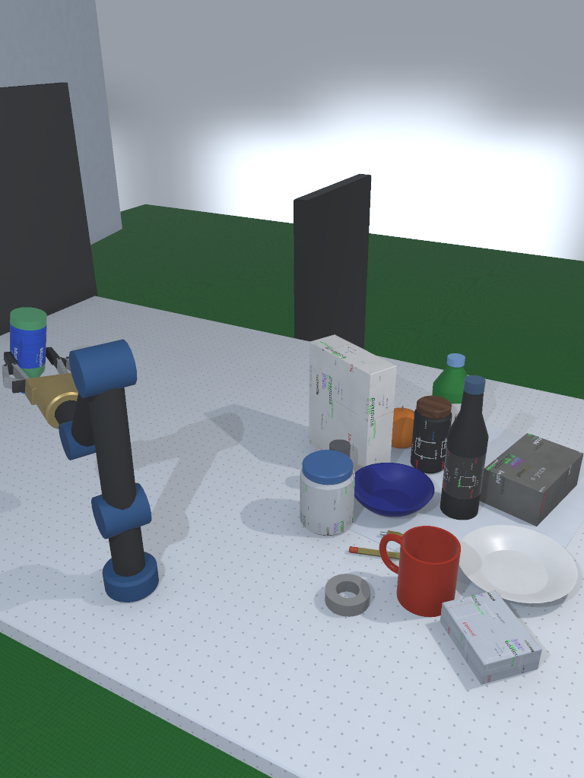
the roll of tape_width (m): 0.059
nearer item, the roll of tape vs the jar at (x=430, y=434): roll of tape
